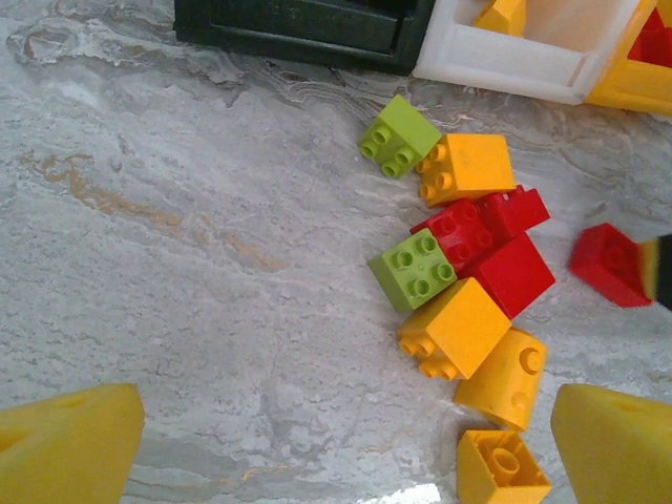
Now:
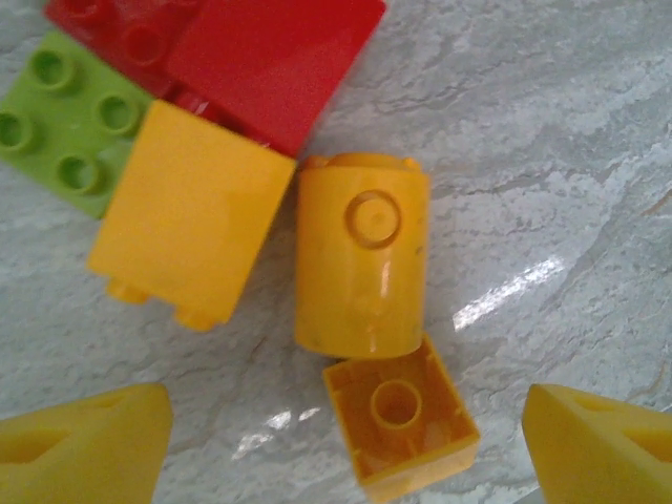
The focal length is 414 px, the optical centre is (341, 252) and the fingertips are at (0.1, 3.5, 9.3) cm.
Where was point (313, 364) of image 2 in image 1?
[451, 428]
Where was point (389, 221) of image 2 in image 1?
[538, 364]
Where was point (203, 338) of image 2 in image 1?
[407, 388]
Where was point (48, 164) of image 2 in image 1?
[411, 278]
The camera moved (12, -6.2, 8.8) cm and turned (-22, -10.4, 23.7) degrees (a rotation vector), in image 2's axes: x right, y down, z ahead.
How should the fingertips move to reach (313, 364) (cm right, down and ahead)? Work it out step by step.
Same point in image 1: (451, 428)
Lens distortion: small
Without the rotation = (451, 428) rotated by (22, 10.4, -23.7) degrees = (557, 196)
Shift in x = 557 - 313 = 244 px
Pixels from centre = 557 - 341 = 216 px
Depth = (focal length × move right - pixels from centre × move ahead) / shift = (414 × 12 - 216 × 8.8) / 244 = (4968 - 1900.8) / 244 = 3067.2 / 244 = 12.6 cm
Right of the camera = (x - centre x) × depth / focal length = (313 - 341) × 12.6 / 414 = -0.9 cm
Down from the camera = (y - centre y) × depth / focal length = (364 - 252) × 12.6 / 414 = 3.4 cm
From the fingertips = (right, down, depth) - fingertips = (-0.9, 3.4, 12.6) - (0.1, 3.5, 9.3) = (-1.0, -0.1, 3.3) cm
Between the fingers? no
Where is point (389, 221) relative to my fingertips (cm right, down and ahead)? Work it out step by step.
Same point in image 1: (538, 364)
Lens distortion: small
Without the rotation = (538, 364) rotated by (22, 10.4, -23.7) degrees = (640, 93)
Shift in x = 640 - 389 = 251 px
Pixels from centre = 640 - 341 = 299 px
Depth = (focal length × move right - pixels from centre × move ahead) / shift = (414 × 12 - 299 × 8.8) / 251 = (4968 - 2631.2) / 251 = 2336.8 / 251 = 9.3 cm
Right of the camera = (x - centre x) × depth / focal length = (389 - 341) × 9.3 / 414 = 1.1 cm
Down from the camera = (y - centre y) × depth / focal length = (221 - 252) × 9.3 / 414 = -0.7 cm
From the fingertips = (right, down, depth) - fingertips = (1.1, -0.7, 9.3) - (0.1, 3.5, 9.3) = (1.0, -4.2, 0.0) cm
Between the fingers? no
